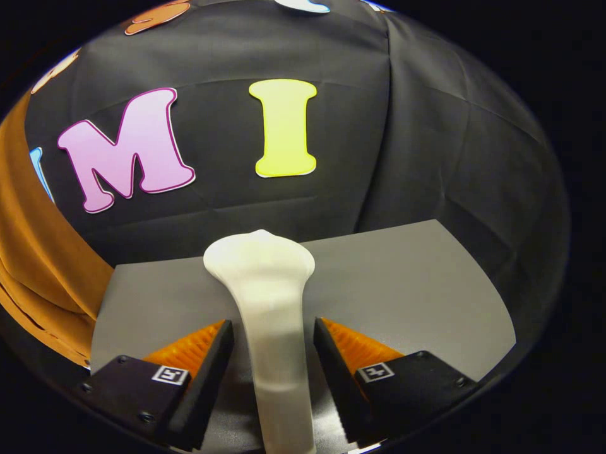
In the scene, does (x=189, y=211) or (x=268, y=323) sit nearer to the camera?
(x=268, y=323)

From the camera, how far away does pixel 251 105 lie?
415mm

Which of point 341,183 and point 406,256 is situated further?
point 341,183

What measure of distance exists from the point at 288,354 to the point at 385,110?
739mm

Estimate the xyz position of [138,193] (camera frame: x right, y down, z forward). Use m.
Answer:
(-0.440, -0.112, 0.425)

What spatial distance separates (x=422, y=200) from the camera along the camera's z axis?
0.624 metres

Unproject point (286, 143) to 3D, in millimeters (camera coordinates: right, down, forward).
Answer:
(-38, -260, 518)

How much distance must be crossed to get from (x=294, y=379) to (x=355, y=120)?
26.55 inches

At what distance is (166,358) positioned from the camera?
68 millimetres

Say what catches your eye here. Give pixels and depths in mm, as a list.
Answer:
- steamer (269, 302): 166 mm

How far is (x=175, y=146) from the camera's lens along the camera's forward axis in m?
0.404

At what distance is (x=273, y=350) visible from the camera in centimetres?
13.2

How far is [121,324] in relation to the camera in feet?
0.450

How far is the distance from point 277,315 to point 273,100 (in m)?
0.526

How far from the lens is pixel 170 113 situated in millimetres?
342

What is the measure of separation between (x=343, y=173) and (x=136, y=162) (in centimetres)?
61.6

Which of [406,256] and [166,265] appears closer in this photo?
[166,265]

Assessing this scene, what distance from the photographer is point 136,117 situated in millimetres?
302
